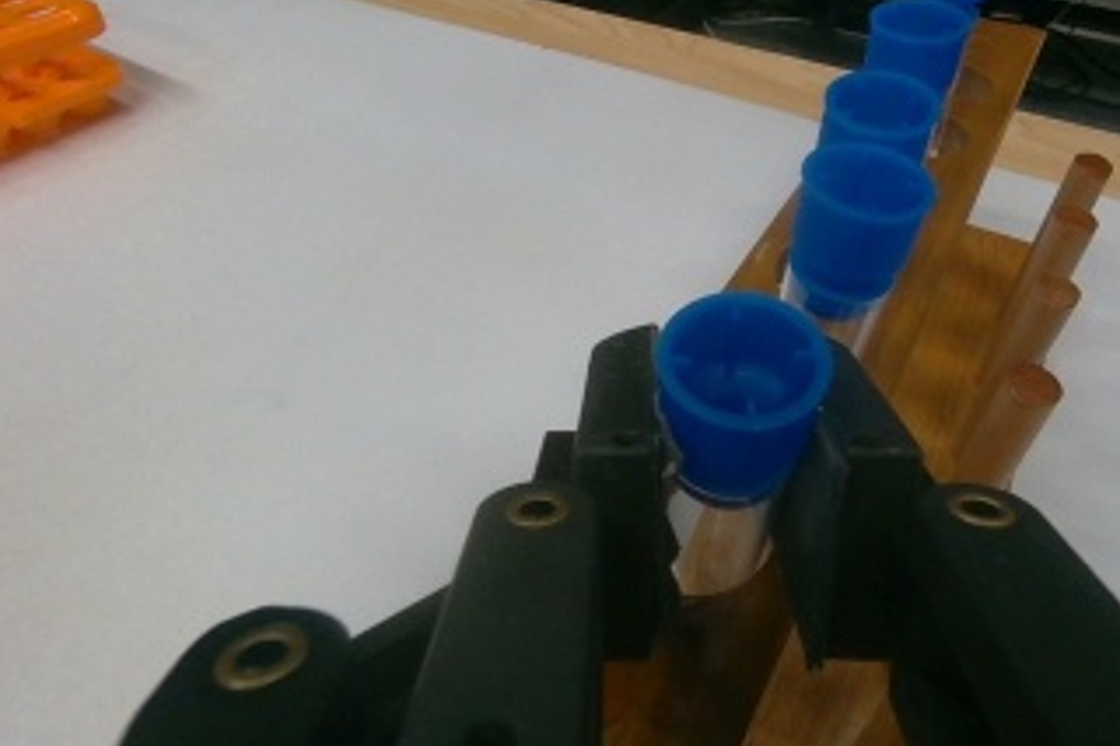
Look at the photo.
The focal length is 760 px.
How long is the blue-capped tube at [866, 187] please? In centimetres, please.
1.9 cm.

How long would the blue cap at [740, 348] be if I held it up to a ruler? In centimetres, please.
2.4 cm.

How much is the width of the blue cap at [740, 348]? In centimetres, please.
1.7 cm.

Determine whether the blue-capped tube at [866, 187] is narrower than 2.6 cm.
Yes.

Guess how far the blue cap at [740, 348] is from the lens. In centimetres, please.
8.7 cm.

